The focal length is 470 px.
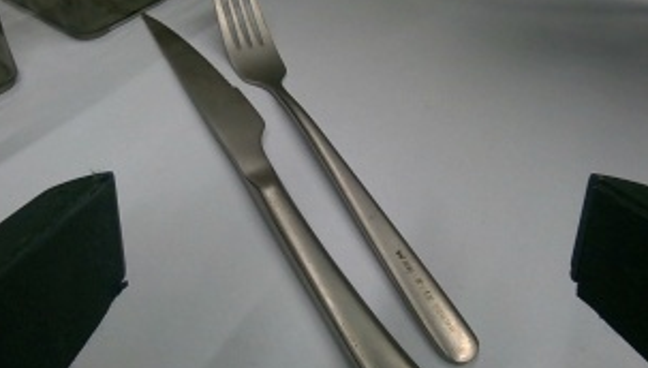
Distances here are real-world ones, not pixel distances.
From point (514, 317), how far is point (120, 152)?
150mm

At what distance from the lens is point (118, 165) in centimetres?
16.8

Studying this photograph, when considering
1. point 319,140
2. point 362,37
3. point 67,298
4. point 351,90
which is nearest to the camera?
point 67,298

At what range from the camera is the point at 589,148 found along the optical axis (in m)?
0.220

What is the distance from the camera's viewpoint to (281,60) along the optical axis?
218mm

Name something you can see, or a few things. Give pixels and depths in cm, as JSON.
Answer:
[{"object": "knife", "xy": [281, 212], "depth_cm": 16.2}]

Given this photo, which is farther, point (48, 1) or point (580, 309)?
point (48, 1)

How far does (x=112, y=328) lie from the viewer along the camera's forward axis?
0.132 m

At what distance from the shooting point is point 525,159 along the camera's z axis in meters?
0.208

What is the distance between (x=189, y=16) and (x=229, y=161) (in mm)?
101

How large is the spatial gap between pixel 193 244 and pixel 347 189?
0.194 ft

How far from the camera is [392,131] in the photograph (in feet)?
0.670

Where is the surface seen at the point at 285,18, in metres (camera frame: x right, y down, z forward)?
(-0.021, -0.090, 0.247)

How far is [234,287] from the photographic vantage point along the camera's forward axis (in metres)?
0.146

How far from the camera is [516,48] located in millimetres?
266

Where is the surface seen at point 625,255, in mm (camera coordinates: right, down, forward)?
(47, 11, 75)

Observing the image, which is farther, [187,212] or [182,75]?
[182,75]

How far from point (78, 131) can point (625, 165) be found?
0.237 meters
